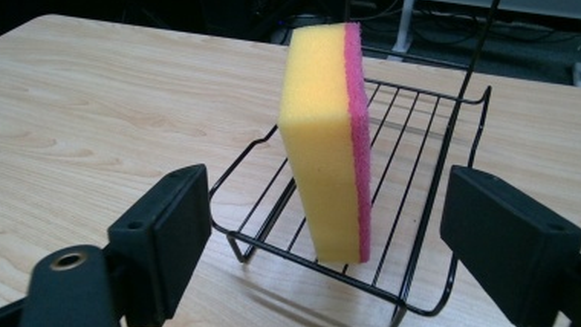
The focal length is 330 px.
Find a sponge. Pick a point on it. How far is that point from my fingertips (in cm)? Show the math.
Where the fingertips would meet: pixel (325, 199), depth ~ 11.2 cm
Sponge: pixel (323, 124), depth ~ 11.4 cm
Ahead = object depth - fingertip depth = 11.4 - 11.2 = 0.2 cm
Right of the fingertips ~ 0.0 cm
Down from the fingertips ~ -2.6 cm
Straight-line distance = sqrt(ahead**2 + right**2 + down**2) = sqrt(0.2**2 + 0.0**2 + (-2.6)**2) = 2.6 cm
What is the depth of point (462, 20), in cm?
171.9
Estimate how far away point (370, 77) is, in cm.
37.1
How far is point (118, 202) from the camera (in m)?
0.279
